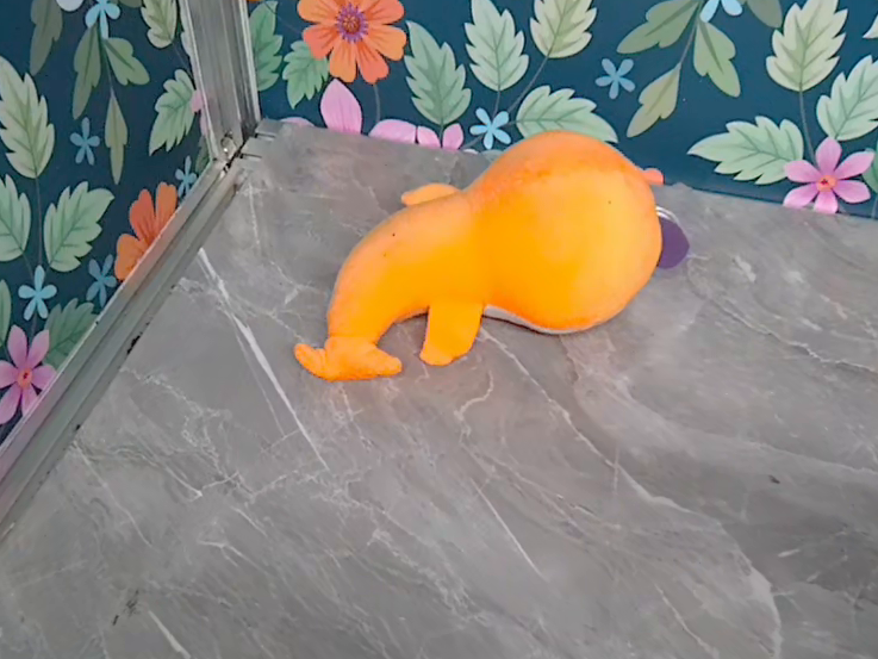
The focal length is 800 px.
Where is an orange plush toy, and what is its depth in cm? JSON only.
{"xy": [540, 248], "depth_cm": 44.8}
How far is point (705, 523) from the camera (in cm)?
41.1
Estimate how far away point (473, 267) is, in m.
0.467
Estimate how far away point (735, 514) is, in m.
0.414
